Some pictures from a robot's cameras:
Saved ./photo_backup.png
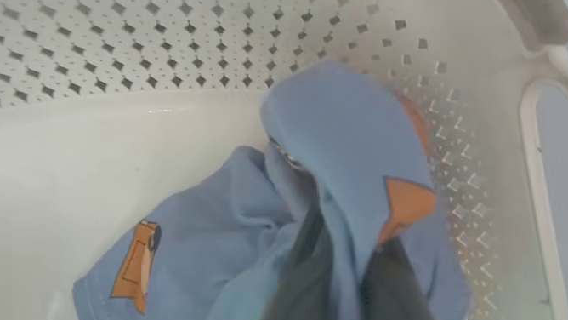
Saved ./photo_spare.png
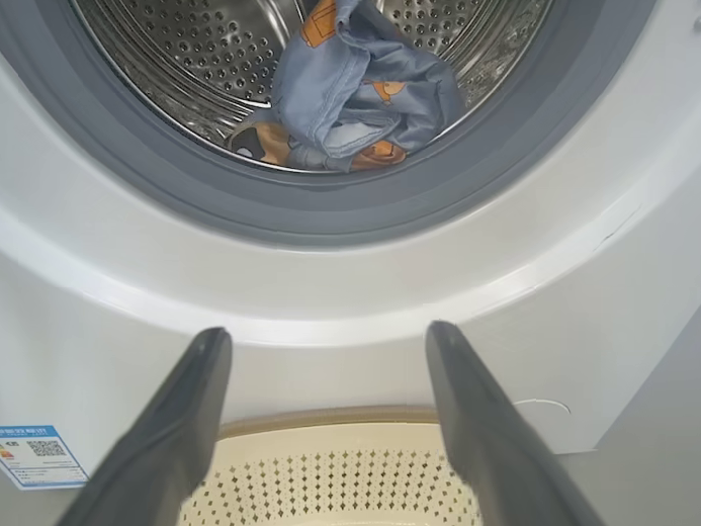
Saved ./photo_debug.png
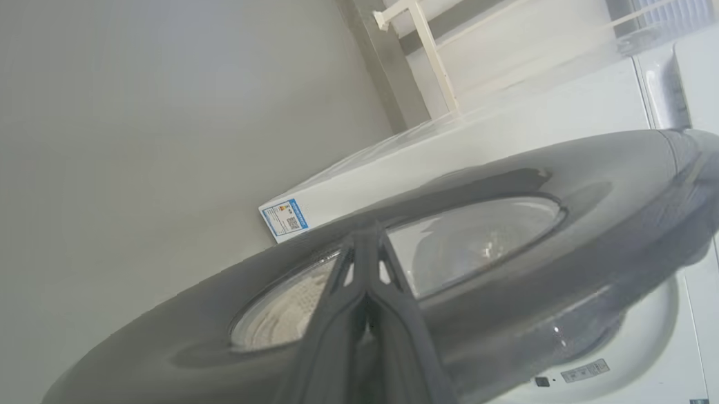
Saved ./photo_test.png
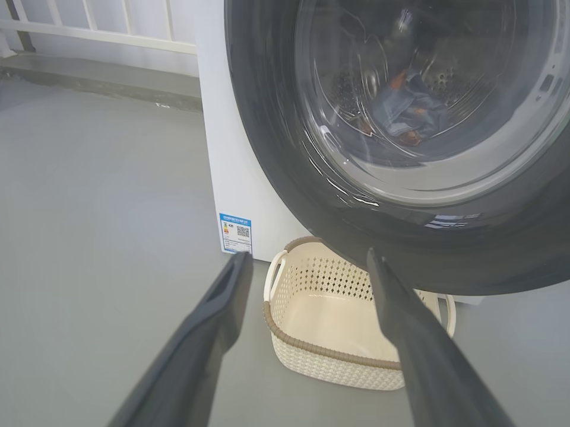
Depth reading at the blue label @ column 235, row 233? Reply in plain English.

The blue label @ column 235, row 233 has a depth from the camera of 23.6 inches.

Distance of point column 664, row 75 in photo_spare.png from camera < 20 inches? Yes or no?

Yes

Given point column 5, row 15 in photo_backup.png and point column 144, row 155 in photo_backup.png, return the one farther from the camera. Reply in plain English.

Of point column 5, row 15 in photo_backup.png and point column 144, row 155 in photo_backup.png, the more distant from the viewpoint is point column 144, row 155 in photo_backup.png.

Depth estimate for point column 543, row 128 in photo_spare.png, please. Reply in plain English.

Measured from the camera, point column 543, row 128 in photo_spare.png is 10.6 inches away.

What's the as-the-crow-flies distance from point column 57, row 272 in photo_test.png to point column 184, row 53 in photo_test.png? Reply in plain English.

The Euclidean distance from point column 57, row 272 in photo_test.png to point column 184, row 53 in photo_test.png measures 37.0 inches.

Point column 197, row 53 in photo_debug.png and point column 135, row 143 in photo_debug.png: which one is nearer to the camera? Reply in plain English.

Of point column 197, row 53 in photo_debug.png and point column 135, row 143 in photo_debug.png, the camera is closer to point column 135, row 143 in photo_debug.png.

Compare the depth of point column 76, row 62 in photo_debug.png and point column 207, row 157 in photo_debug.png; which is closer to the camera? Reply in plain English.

Of point column 76, row 62 in photo_debug.png and point column 207, row 157 in photo_debug.png, the camera is closer to point column 76, row 62 in photo_debug.png.

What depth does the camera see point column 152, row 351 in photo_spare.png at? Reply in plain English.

Relative to the camera, point column 152, row 351 in photo_spare.png sits at a depth of 13.0 inches.

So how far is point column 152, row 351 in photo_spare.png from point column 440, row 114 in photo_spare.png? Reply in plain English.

The actual distance between point column 152, row 351 in photo_spare.png and point column 440, row 114 in photo_spare.png is close to 9.9 inches.

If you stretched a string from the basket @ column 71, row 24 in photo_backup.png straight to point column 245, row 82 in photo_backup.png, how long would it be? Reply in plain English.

Going straight from the basket @ column 71, row 24 in photo_backup.png to point column 245, row 82 in photo_backup.png covers 3.0 inches.

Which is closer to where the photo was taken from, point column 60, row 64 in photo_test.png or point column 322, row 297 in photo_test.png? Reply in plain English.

When point column 60, row 64 in photo_test.png and point column 322, row 297 in photo_test.png are compared by distance to the camera, the closer is point column 322, row 297 in photo_test.png.

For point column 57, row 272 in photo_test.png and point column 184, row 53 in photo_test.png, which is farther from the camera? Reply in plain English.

Of the two, point column 57, row 272 in photo_test.png and point column 184, row 53 in photo_test.png, the farther is point column 184, row 53 in photo_test.png.

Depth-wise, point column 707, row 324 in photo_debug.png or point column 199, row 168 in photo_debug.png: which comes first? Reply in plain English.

Looking at point column 707, row 324 in photo_debug.png and point column 199, row 168 in photo_debug.png, the camera sits closer to point column 707, row 324 in photo_debug.png.

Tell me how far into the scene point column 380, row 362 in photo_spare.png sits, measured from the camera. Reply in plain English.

The photo places point column 380, row 362 in photo_spare.png at a depth of 14.3 inches.

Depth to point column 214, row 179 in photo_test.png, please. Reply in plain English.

Judging by eye, point column 214, row 179 in photo_test.png is 20.8 inches from the camera.

